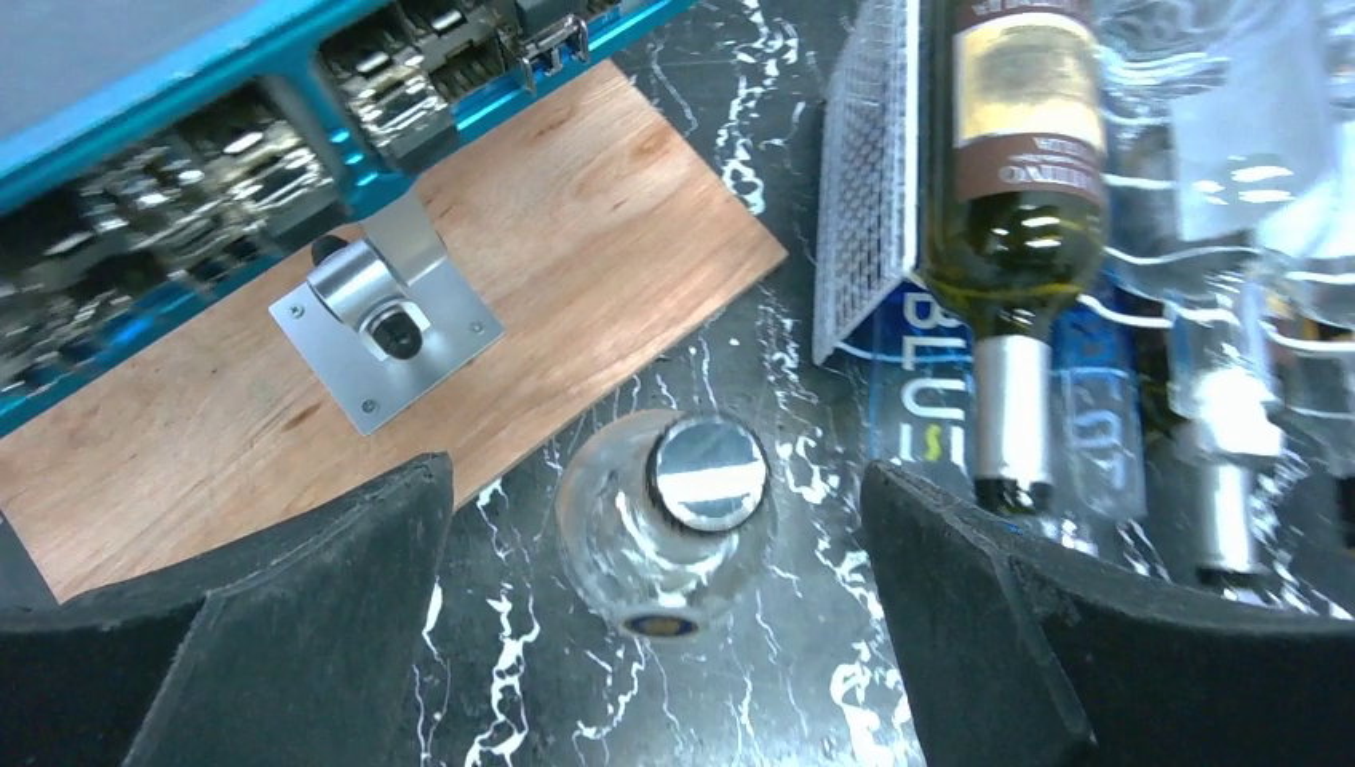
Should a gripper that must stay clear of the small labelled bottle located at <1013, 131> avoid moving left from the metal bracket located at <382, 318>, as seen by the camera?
No.

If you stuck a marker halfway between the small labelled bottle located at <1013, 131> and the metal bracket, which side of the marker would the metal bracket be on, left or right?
Left.

